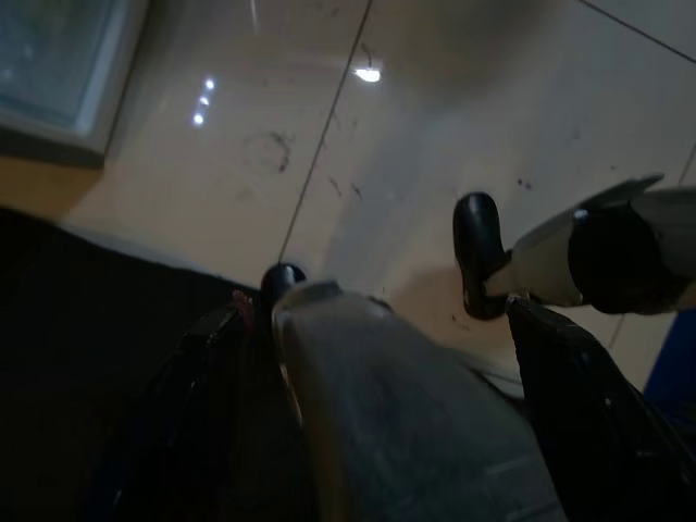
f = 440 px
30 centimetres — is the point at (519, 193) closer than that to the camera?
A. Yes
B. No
B
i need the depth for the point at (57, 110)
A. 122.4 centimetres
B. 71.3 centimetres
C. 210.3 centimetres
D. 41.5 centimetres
D
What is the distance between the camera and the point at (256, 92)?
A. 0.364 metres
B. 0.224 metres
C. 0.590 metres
C
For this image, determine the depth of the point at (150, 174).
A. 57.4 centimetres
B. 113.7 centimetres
A
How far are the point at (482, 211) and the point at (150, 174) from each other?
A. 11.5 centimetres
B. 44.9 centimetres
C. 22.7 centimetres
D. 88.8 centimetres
B
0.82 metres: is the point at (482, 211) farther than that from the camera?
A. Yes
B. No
B
